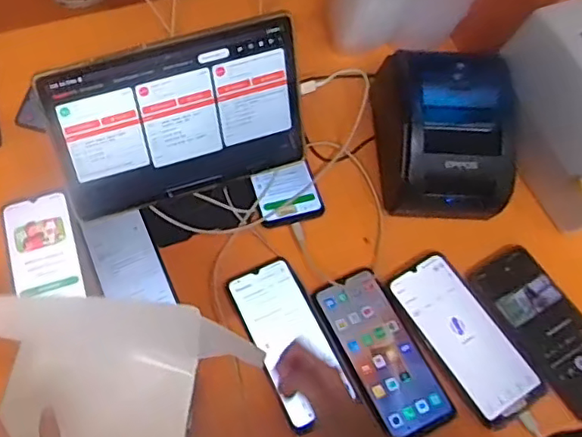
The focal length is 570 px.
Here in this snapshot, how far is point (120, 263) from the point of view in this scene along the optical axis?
0.62m

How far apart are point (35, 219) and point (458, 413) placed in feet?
1.62

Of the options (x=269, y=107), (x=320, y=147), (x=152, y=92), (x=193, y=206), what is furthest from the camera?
(x=320, y=147)

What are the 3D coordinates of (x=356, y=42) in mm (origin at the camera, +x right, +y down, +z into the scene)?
(82, -232, 758)

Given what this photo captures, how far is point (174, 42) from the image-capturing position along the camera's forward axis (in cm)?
51.5

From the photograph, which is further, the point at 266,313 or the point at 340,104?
the point at 340,104

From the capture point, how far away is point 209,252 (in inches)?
25.61

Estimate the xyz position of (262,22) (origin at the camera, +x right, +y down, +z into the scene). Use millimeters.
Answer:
(-29, -189, 540)

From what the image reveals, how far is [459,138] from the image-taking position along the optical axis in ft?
2.33

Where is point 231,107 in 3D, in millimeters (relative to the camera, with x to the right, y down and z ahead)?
(-62, -113, 575)

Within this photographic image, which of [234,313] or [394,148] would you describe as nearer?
[234,313]

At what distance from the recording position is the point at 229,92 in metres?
0.56

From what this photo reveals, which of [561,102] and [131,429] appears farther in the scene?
[561,102]

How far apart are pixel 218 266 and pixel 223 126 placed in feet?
0.54

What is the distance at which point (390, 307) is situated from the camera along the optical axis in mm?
660

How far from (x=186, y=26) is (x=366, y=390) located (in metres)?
0.48

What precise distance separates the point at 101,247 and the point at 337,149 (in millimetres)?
308

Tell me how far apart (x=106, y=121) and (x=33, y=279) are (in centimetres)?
20.3

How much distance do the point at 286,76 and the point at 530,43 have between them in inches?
11.02

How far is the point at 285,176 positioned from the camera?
2.262ft

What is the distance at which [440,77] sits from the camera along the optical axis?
2.248 feet

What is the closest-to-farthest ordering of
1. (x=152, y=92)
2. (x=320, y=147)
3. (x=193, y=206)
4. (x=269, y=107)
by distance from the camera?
(x=152, y=92), (x=269, y=107), (x=193, y=206), (x=320, y=147)

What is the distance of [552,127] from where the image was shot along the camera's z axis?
678 millimetres
